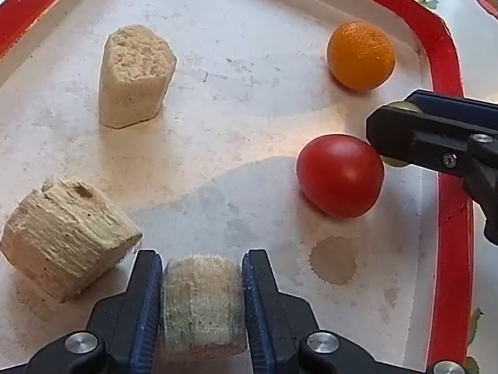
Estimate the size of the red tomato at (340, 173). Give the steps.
Actual size ≈ 3.0 cm
Edge pixels: (340, 134), (340, 216)
Size in pixels = 216 - 134 = 82 px
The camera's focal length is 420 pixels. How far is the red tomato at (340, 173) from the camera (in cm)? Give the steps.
Distance = focal length × actual size / size in pixels = 420 × 3.0 / 82 = 15.4 cm
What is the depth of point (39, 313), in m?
0.119
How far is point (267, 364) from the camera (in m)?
0.073
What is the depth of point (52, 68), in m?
0.173
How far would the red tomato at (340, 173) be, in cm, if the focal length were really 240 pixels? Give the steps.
Distance = focal length × actual size / size in pixels = 240 × 3.0 / 82 = 8.8 cm
